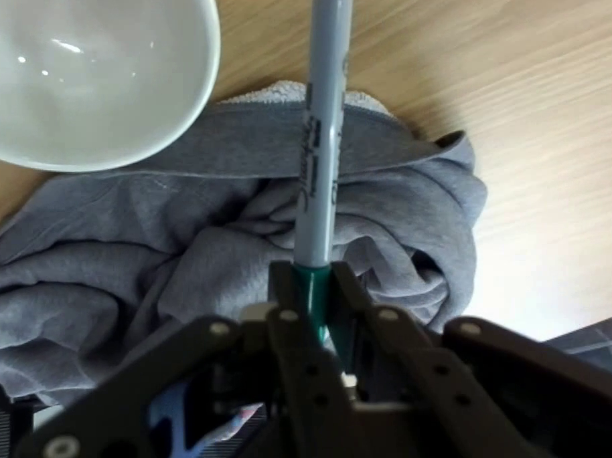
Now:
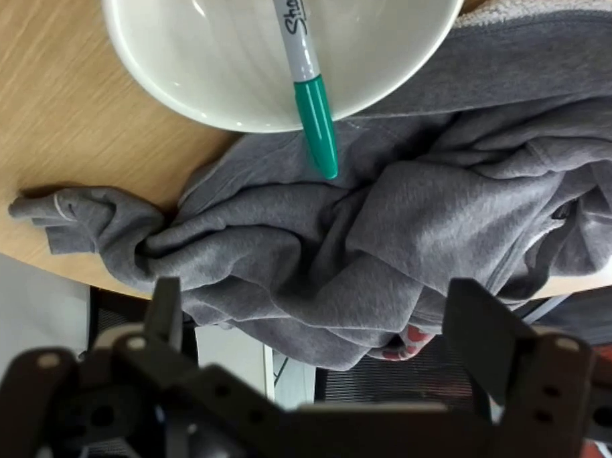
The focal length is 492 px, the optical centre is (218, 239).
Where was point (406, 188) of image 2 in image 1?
[211, 252]
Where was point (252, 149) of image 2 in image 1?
[64, 199]
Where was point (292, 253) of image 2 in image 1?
[108, 317]
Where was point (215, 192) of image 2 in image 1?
[26, 242]
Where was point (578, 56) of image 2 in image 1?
[344, 142]
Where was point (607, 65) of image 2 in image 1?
[366, 153]
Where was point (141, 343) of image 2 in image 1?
on the gripper
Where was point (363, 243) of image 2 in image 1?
[170, 306]
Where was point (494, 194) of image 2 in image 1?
hidden
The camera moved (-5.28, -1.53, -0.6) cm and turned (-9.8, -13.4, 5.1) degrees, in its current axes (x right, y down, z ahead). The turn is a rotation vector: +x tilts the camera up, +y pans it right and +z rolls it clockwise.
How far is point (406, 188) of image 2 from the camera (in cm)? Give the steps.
Same point in image 1: (211, 252)
Lens distortion: small
With the camera's turn undone = (211, 252) rotated by (9.8, 13.4, -5.1) degrees = (326, 162)
Parallax in x = 326 - 406 = -80 px
Pixels from centre = 326 - 218 = 108 px
Depth = (focal length * move right - pixels from centre * move ahead) / parallax = (492 * (-5.28) - 108 * (-0.6)) / (-80) = (-2597.76 - (-64.8)) / (-80) = -2532.96 / (-80) = 31.7 cm
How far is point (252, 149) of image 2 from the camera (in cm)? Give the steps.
Same point in image 1: (64, 199)
Lens distortion: small
With the camera's turn undone = (64, 199) rotated by (9.8, 13.4, -5.1) degrees = (175, 125)
Parallax in x = 175 - 252 = -77 px
Pixels from centre = 175 - 218 = -43 px
Depth = (focal length * move right - pixels from centre * move ahead) / parallax = (492 * (-5.28) - (-43) * (-0.6)) / (-77) = (-2597.76 - 25.8) / (-77) = -2623.56 / (-77) = 34.1 cm
